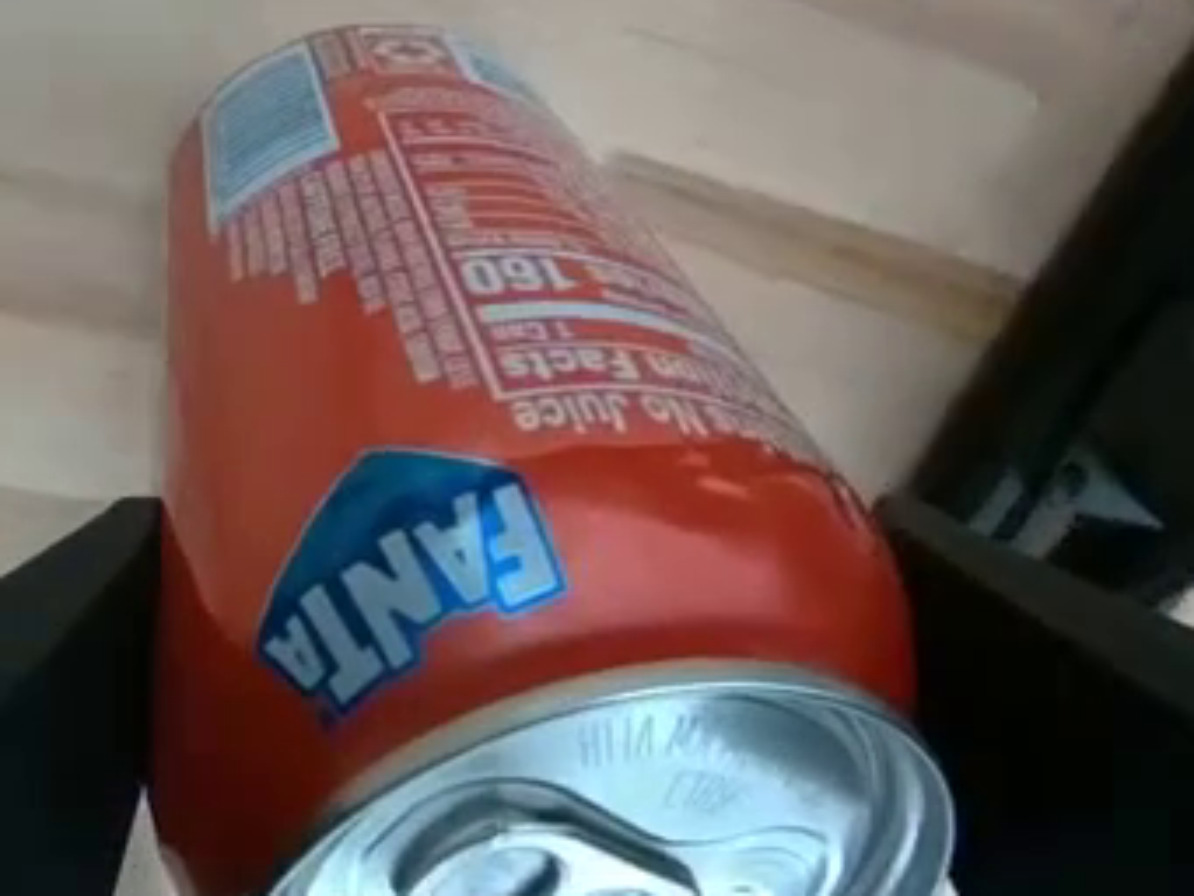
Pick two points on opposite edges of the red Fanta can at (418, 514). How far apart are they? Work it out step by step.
Physical size: about 5.4 cm
Endpoints: (169, 514), (866, 514)
Size in the image = 866 - 169 = 697 px
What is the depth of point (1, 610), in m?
0.080
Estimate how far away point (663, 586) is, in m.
0.071
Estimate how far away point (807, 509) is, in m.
0.078
